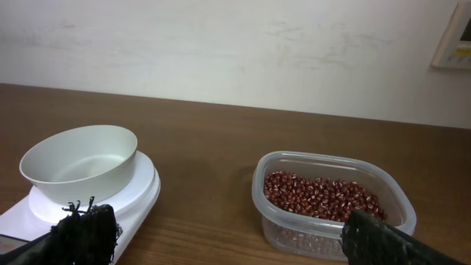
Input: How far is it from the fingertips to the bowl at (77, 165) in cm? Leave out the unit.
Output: 30.8
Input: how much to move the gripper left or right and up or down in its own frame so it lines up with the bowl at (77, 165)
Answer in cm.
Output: left 21.2 / down 10.3
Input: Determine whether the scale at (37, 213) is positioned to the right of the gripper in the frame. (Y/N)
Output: N
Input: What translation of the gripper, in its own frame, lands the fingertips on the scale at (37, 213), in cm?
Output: left 21.8 / down 11.9 / forward 12.7
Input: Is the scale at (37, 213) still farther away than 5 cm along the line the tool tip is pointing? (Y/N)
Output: Y
